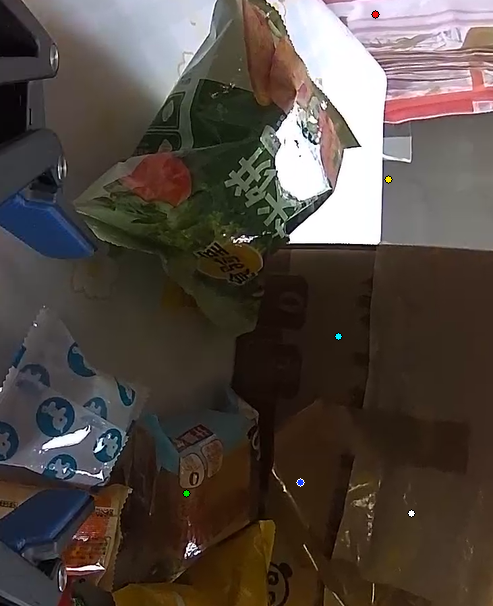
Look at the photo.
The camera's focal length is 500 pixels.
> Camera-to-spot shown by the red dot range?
20.8 in.
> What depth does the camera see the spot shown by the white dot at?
10.4 in.
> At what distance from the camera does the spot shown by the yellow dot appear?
60.9 in.
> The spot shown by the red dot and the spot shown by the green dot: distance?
22.3 in.
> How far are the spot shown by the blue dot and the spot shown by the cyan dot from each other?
3.6 in.
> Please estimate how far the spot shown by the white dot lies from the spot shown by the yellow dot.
56.2 in.
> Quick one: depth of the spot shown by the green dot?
9.6 in.
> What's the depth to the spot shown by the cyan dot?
12.0 in.
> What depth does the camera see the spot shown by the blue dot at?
11.4 in.
